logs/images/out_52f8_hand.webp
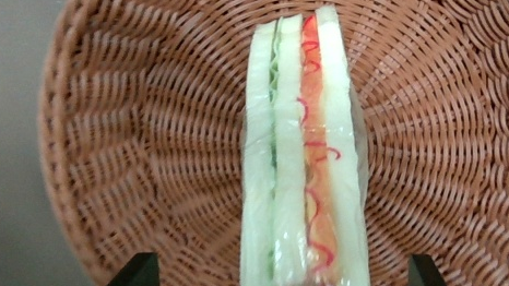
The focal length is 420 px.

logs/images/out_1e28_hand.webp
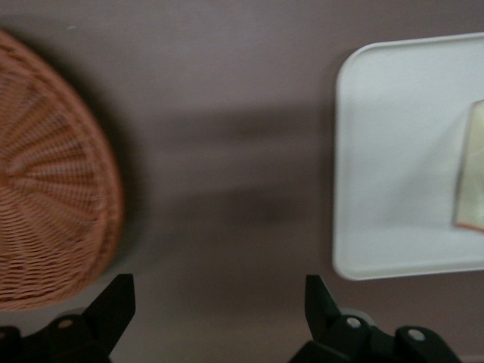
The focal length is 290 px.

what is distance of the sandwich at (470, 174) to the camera 322 mm
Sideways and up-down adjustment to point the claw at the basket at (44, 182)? Left: 198 mm, up: 31 mm
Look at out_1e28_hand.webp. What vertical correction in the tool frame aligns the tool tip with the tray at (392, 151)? Up: 63 mm
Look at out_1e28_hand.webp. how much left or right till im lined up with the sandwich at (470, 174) Right: 263 mm
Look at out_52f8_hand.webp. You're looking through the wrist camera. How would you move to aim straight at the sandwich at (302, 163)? Right: 5 mm, up: 33 mm
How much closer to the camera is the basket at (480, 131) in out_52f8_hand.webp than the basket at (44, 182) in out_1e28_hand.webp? 54 mm
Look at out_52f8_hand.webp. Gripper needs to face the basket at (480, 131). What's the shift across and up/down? Right: 110 mm, up: 32 mm
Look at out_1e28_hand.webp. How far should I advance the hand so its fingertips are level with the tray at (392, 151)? 160 mm
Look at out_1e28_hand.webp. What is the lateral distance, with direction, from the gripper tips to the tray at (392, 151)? Right: 172 mm
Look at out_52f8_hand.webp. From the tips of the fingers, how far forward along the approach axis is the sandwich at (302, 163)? 21 mm
